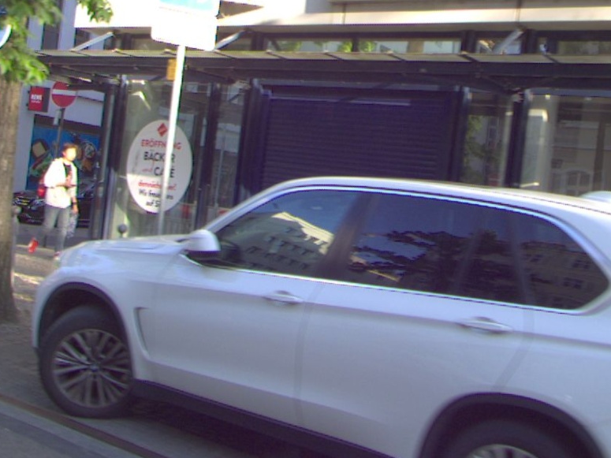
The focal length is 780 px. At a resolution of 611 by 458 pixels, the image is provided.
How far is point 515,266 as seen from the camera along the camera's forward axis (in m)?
3.64

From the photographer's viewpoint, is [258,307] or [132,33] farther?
[132,33]

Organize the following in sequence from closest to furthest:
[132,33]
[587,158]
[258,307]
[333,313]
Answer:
1. [333,313]
2. [258,307]
3. [587,158]
4. [132,33]

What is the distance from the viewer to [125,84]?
1273cm

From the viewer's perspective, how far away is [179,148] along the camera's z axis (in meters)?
11.9

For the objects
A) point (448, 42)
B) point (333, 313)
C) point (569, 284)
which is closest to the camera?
point (569, 284)

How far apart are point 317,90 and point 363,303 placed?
7223 mm

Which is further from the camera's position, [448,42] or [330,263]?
[448,42]

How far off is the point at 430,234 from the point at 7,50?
5.01 m

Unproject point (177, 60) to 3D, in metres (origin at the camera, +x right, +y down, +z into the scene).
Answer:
(-1.65, -2.12, 10.20)

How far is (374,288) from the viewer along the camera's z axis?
12.9 feet

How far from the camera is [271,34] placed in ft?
36.4

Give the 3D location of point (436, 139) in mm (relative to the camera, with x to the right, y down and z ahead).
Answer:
(1658, -1084, 9706)

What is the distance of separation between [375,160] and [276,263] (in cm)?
576

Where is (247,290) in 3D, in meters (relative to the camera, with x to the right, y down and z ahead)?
(-0.32, 0.33, 4.33)

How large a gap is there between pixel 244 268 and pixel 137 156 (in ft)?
28.1

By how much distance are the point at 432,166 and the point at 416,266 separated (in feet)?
19.9

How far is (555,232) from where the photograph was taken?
3.61 metres

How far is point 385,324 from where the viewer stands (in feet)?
12.6

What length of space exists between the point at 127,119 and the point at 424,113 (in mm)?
5440

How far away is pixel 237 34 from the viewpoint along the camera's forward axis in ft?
37.1

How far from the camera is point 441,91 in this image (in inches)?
376

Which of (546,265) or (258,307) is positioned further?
(258,307)
